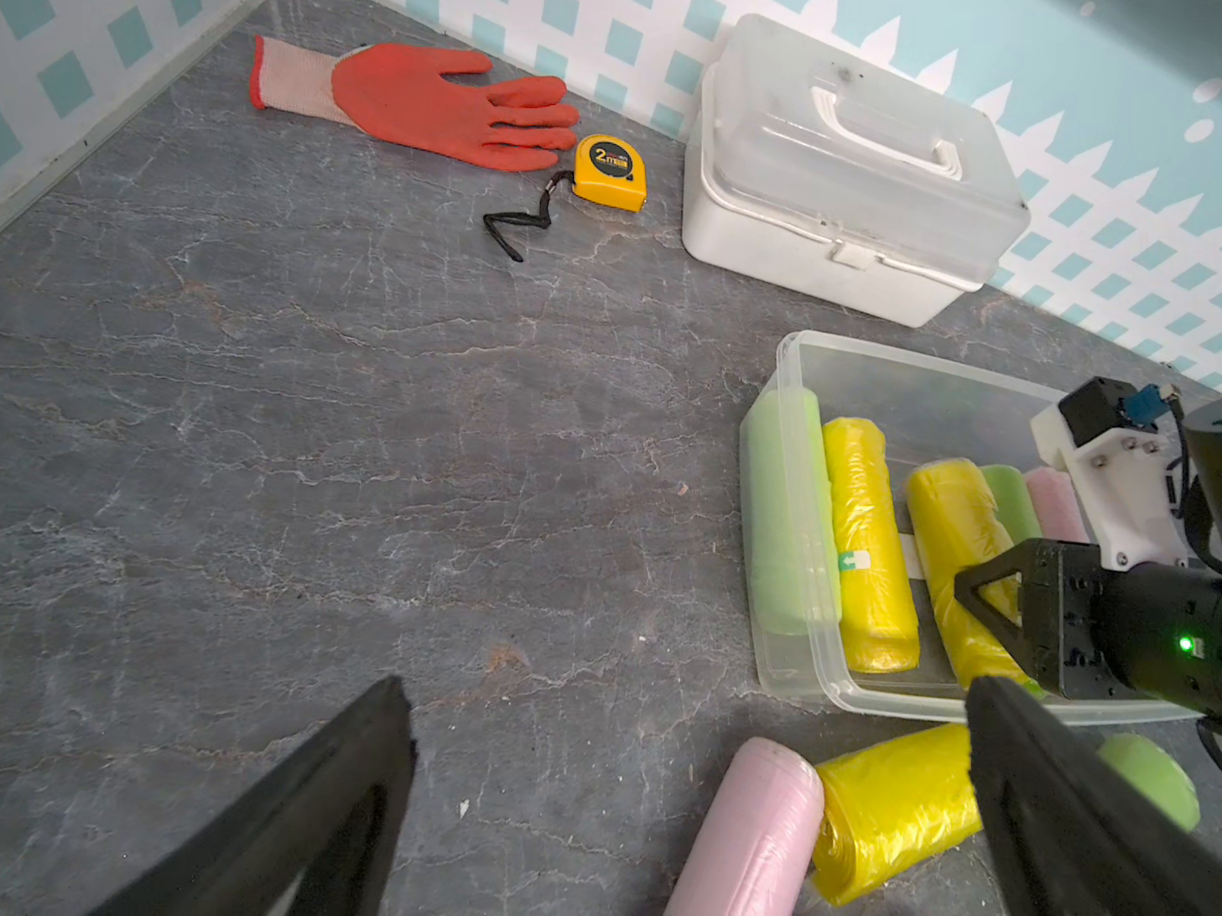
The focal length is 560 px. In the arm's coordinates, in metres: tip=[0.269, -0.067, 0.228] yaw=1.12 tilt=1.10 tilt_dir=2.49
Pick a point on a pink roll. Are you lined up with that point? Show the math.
Pink roll: pixel (745, 868)
Spot straight below the gripper: (518, 770)
Gap right in the picture ≈ 0.097 m
Gap up in the picture ≈ -0.034 m
Picture right, in the arm's axes = (cos(yaw), sin(yaw)) = (cos(1.12), sin(1.12)) = (0.436, 0.900)
Picture up, in the arm's axes = (-sin(yaw), cos(yaw)) = (-0.900, 0.436)
Move = gap right * picture right + gap up * picture up = 0.097 * (0.436, 0.900) + (-0.034) * (-0.900, 0.436) = (0.073, 0.072) m
Goal = tip + move = (0.269, -0.067) + (0.073, 0.072) = (0.342, 0.005) m
Length of the move = sqrt(0.073^2 + 0.072^2) = 0.103 m
Lined up (within 0.02 m)? 0.103 >= 0.02, so no
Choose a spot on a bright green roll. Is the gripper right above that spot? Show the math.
Bright green roll: pixel (772, 550)
Spot straight below the gripper: (518, 770)
Gap right in the picture ≈ 0.118 m
Gap up in the picture ≈ 0.098 m
Picture right, in the arm's axes = (cos(yaw), sin(yaw)) = (cos(1.12), sin(1.12)) = (0.436, 0.900)
Picture up, in the arm's axes = (-sin(yaw), cos(yaw)) = (-0.900, 0.436)
Move = gap right * picture right + gap up * picture up = 0.118 * (0.436, 0.900) + 0.098 * (-0.900, 0.436) = (-0.037, 0.149) m
Goal = tip + move = (0.269, -0.067) + (-0.037, 0.149) = (0.232, 0.082) m
Length of the move = sqrt((-0.037)^2 + 0.149^2) = 0.154 m
Lined up (within 0.02 m)? 0.154 >= 0.02, so no
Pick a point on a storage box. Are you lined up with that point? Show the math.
Storage box: pixel (851, 184)
Spot straight below the gripper: (518, 770)
Gap right in the picture ≈ 0.169 m
Gap up in the picture ≈ 0.337 m
Picture right, in the arm's axes = (cos(yaw), sin(yaw)) = (cos(1.12), sin(1.12)) = (0.436, 0.900)
Picture up, in the arm's axes = (-sin(yaw), cos(yaw)) = (-0.900, 0.436)
Move = gap right * picture right + gap up * picture up = 0.169 * (0.436, 0.900) + 0.337 * (-0.900, 0.436) = (-0.230, 0.299) m
Goal = tip + move = (0.269, -0.067) + (-0.230, 0.299) = (0.039, 0.232) m
Length of the move = sqrt((-0.230)^2 + 0.299^2) = 0.377 m
Lined up (within 0.02 m)? 0.377 >= 0.02, so no
